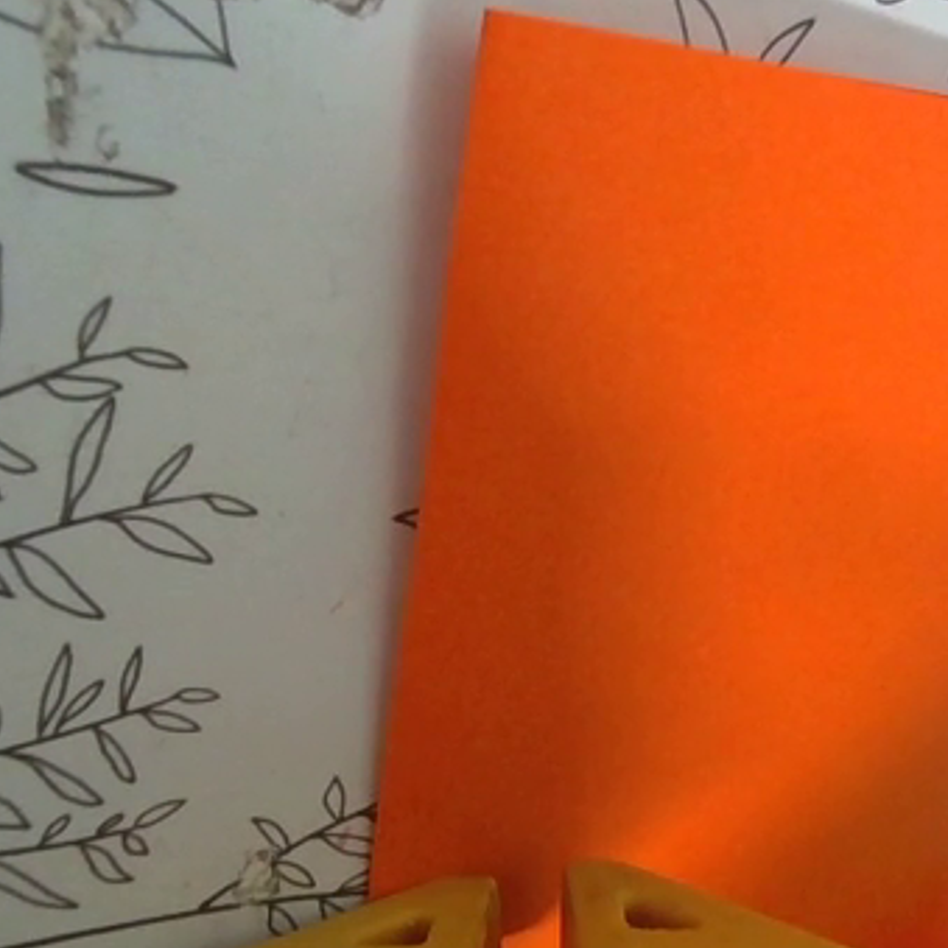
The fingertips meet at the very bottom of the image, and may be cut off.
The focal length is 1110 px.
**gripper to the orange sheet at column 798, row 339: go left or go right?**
Right, that's it.

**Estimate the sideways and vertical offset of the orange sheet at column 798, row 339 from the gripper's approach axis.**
It's 2.2 centimeters right and 4.6 centimeters up.

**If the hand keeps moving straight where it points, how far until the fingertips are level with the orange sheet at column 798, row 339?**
Around 1.7 centimeters forward.

